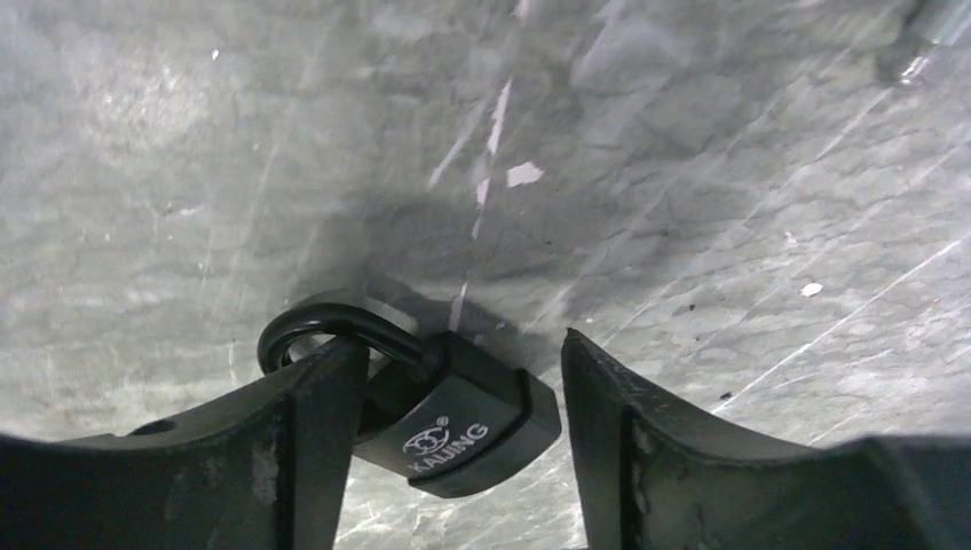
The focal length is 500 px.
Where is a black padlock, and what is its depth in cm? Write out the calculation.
Location: (459, 421)
Opposite edges: (371, 460), (437, 334)
Size in the image = sqrt((437 - 371)**2 + (460 - 334)**2) = 142 px
Real size ~ 4.3 cm
Depth = focal length * real size / size in the image = 500 * 4.3 / 142 = 15.1 cm
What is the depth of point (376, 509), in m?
0.23
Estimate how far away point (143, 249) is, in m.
0.12
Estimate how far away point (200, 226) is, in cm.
11.9
